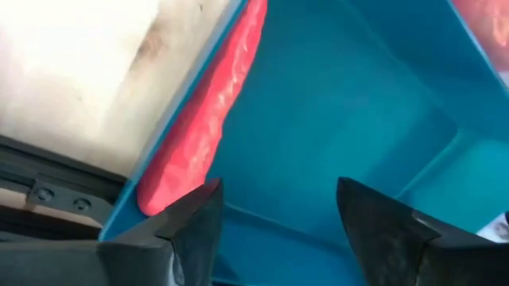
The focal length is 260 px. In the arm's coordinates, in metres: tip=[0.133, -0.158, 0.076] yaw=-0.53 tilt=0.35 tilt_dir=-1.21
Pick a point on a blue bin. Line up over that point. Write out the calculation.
Blue bin: at (334, 119)
Going straight down, the gripper lands at: (238, 109)
Error right in the image ≈ 0.076 m
Error up in the image ≈ -0.017 m
Image right, in the arm's axes = (cos(yaw), sin(yaw)) = (cos(-0.53), sin(-0.53)) = (0.863, -0.506)
Image up, in the arm's axes = (-sin(yaw), cos(yaw)) = (0.506, 0.863)
Move = error right × image right + error up × image up = 0.076 × (0.863, -0.506) + (-0.017) × (0.506, 0.863) = (0.057, -0.053) m
New position = tip + move = (0.133, -0.158) + (0.057, -0.053) = (0.190, -0.211) m
Distance to move = √(0.057² + (-0.053)²) = 0.078 m
Lined up to begin with (within 0.02 m)? 0.078 ≥ 0.02, so no
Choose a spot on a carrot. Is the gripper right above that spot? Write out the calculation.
Carrot: at (207, 119)
Going straight down, the gripper lands at: (238, 109)
Error right in the image ≈ -0.025 m
Error up in the image ≈ 0.012 m (measured in the arm's xy plane; from this camera angle, the point appears below the landing spot)
Image right, in the arm's axes = (cos(yaw), sin(yaw)) = (cos(-0.53), sin(-0.53)) = (0.863, -0.506)
Image up, in the arm's axes = (-sin(yaw), cos(yaw)) = (0.506, 0.863)
Move = error right × image right + error up × image up = -0.025 × (0.863, -0.506) + 0.012 × (0.506, 0.863) = (-0.016, 0.023) m
New position = tip + move = (0.133, -0.158) + (-0.016, 0.023) = (0.117, -0.135) m
Distance to move = √((-0.016)² + 0.023²) = 0.028 m
Lined up (within 0.02 m)? 0.028 ≥ 0.02, so no
